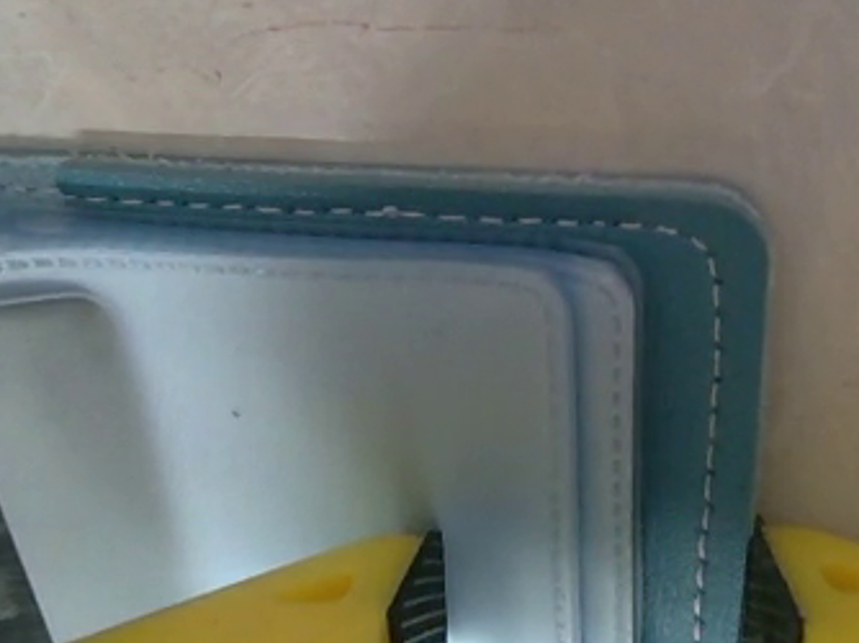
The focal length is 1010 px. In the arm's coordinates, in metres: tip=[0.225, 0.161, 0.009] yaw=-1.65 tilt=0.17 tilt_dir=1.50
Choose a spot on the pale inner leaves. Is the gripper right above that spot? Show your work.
Pale inner leaves: pixel (273, 428)
Going straight down, the gripper lands at: (585, 580)
Offset right in the picture ≈ -0.027 m
Offset up in the picture ≈ 0.016 m
Picture right, in the arm's axes = (cos(yaw), sin(yaw)) = (cos(-1.65), sin(-1.65)) = (-0.079, -0.997)
Picture up, in the arm's axes = (-sin(yaw), cos(yaw)) = (0.997, -0.079)
Move = offset right × picture right + offset up × picture up = -0.027 × (-0.079, -0.997) + 0.016 × (0.997, -0.079) = (0.018, 0.026) m
Target = tip + move = (0.225, 0.161) + (0.018, 0.026) = (0.243, 0.187) m
Length of the move = √(0.018² + 0.026²) = 0.032 m
Lined up (within 0.02 m)? 0.032 ≥ 0.02, so no
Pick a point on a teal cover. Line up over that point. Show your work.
Teal cover: pixel (698, 351)
Going straight down, the gripper lands at: (585, 580)
Offset right in the picture ≈ 0.009 m
Offset up in the picture ≈ 0.026 m
Picture right, in the arm's axes = (cos(yaw), sin(yaw)) = (cos(-1.65), sin(-1.65)) = (-0.079, -0.997)
Picture up, in the arm's axes = (-sin(yaw), cos(yaw)) = (0.997, -0.079)
Move = offset right × picture right + offset up × picture up = 0.009 × (-0.079, -0.997) + 0.026 × (0.997, -0.079) = (0.025, -0.011) m
Target = tip + move = (0.225, 0.161) + (0.025, -0.011) = (0.250, 0.150) m
Length of the move = √(0.025² + (-0.011)²) = 0.027 m
Already lined up (within 0.02 m)? 0.027 ≥ 0.02, so no
